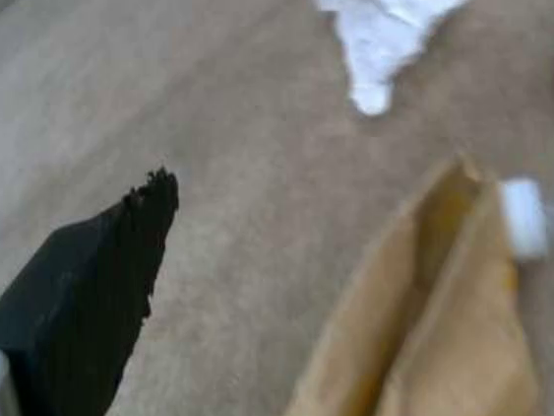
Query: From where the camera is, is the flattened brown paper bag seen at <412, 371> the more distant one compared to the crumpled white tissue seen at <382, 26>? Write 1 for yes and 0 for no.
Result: 0
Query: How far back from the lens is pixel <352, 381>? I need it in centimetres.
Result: I'd estimate 20.6 centimetres.
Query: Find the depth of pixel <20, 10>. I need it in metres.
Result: 0.645 metres or so.
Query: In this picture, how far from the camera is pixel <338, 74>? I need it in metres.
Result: 0.364 metres, roughly.
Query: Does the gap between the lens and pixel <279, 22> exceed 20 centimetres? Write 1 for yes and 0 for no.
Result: 1
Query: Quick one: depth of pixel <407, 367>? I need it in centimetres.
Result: Pixel <407, 367> sits about 20.6 centimetres away.
